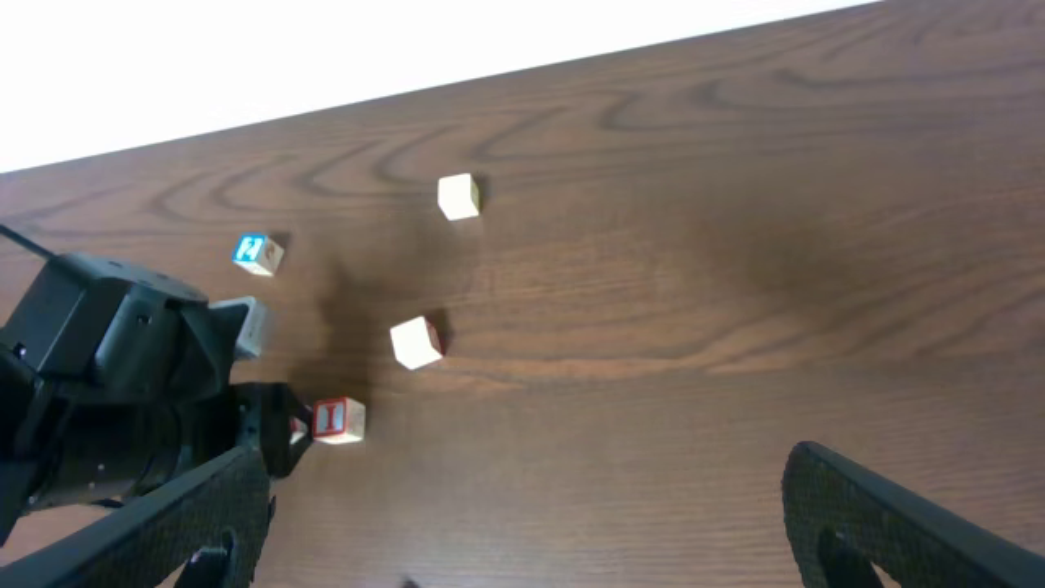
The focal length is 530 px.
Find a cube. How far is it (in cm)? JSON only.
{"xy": [258, 252], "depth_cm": 51.1}
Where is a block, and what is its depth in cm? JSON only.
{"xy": [415, 337], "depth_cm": 43.4}
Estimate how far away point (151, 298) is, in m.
0.27
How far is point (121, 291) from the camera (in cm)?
25.7
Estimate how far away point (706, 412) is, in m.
0.39
